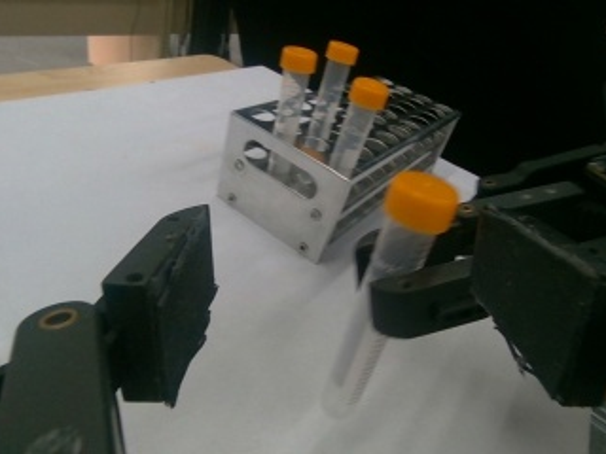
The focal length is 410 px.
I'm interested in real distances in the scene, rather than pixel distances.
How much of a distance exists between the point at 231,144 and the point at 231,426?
0.188m

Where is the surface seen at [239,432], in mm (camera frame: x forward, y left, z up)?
(191, 30, -96)

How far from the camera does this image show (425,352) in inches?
10.14

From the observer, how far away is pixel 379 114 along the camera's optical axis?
14.20 inches

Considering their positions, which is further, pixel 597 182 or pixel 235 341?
pixel 235 341

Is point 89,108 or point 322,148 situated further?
point 89,108

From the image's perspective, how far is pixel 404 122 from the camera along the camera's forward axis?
362 mm

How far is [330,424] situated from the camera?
0.673 ft

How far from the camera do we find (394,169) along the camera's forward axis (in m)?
0.328

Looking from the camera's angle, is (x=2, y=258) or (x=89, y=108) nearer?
(x=2, y=258)

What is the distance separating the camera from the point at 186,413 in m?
0.191

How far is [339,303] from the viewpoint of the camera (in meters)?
0.273

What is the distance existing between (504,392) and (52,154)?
1.181ft

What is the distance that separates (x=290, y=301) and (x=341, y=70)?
0.552ft

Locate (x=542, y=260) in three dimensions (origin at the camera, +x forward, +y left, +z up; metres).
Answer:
(0.078, -0.046, -0.006)

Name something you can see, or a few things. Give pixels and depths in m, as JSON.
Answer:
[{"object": "held tube", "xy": [404, 246], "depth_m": 0.127}]

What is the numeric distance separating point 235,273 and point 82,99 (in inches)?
10.31

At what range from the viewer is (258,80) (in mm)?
556
